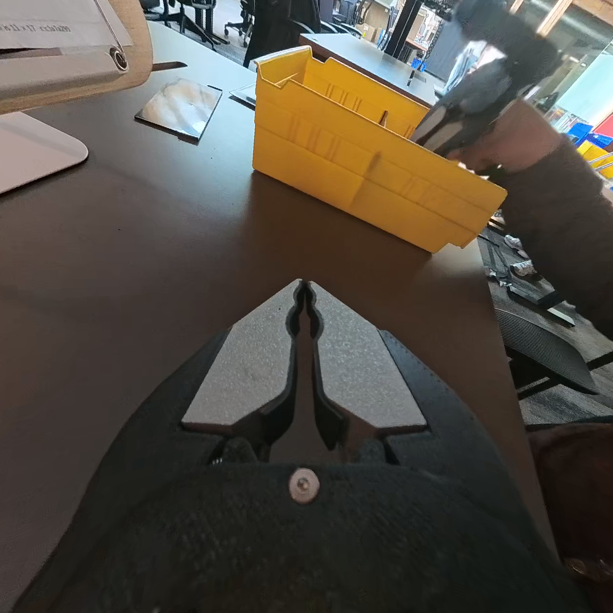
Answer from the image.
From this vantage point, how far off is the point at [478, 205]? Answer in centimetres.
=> 27.7 cm
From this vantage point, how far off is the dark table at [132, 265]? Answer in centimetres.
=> 19.2 cm
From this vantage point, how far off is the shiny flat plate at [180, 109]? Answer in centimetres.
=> 35.3 cm
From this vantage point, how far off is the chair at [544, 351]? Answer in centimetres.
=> 41.1 cm
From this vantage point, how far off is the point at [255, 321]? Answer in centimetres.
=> 10.0 cm
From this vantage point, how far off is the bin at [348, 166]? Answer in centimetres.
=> 28.6 cm
